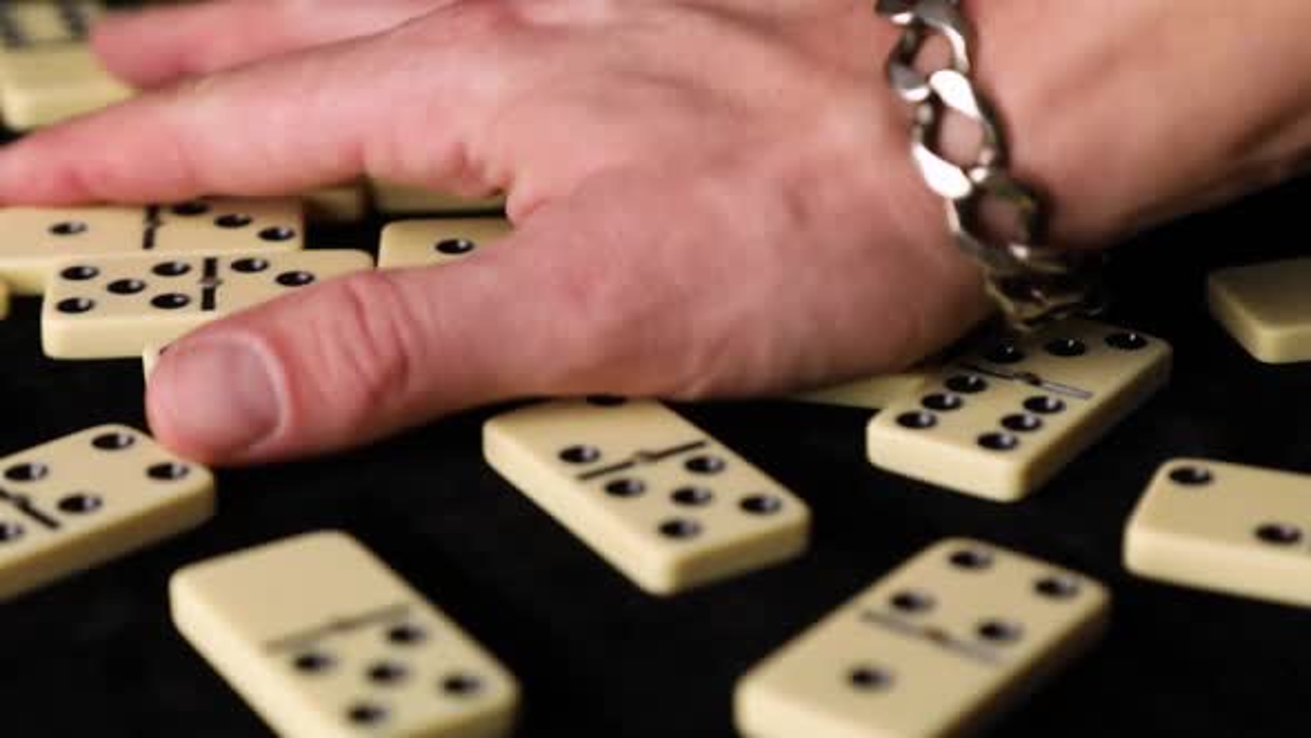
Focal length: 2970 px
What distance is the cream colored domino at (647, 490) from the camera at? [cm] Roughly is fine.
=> 36 cm from the camera.
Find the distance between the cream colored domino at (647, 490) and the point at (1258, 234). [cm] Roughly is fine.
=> They're about 13 cm apart.
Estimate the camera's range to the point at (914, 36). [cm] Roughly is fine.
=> It's 39 cm away.
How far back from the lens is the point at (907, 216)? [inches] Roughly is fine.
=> Close to 15 in.
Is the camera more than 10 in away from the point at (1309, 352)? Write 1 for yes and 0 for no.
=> 1
